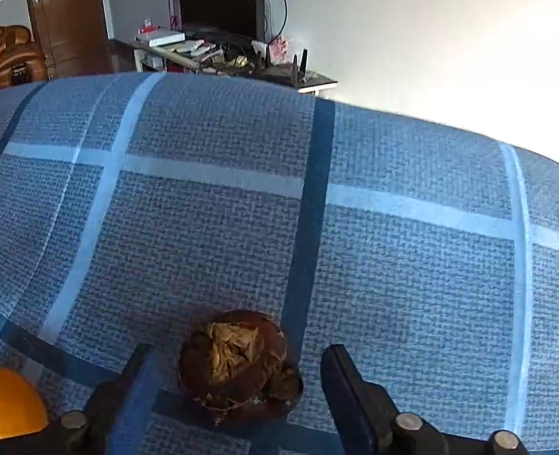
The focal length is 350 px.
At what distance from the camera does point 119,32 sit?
324.7 centimetres

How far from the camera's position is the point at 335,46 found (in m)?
1.288

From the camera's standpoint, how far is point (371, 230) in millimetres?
149

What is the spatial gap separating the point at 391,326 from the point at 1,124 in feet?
0.911

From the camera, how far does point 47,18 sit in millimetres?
2789

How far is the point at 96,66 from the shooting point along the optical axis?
300.5 centimetres

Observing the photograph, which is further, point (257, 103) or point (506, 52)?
point (506, 52)

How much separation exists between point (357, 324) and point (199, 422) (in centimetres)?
7.2

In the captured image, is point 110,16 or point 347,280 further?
point 110,16

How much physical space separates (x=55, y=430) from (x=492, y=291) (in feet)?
0.542

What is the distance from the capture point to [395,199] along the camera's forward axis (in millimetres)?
152

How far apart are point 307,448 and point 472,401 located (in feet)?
0.230

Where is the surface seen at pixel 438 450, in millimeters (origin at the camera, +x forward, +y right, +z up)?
(61, 37, -48)

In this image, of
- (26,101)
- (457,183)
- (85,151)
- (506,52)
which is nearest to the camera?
(457,183)

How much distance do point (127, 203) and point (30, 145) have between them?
9.6cm

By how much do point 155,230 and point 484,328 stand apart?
154mm

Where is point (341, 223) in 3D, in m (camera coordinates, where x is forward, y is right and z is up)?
(0.151, 0.027, 0.002)

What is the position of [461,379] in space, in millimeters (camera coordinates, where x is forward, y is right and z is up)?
(120, 76, -59)

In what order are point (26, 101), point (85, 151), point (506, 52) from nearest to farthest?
point (85, 151)
point (26, 101)
point (506, 52)

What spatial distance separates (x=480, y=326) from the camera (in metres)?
0.129

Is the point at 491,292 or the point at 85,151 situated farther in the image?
the point at 85,151

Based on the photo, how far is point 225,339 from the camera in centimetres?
10.9

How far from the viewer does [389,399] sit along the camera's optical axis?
84mm
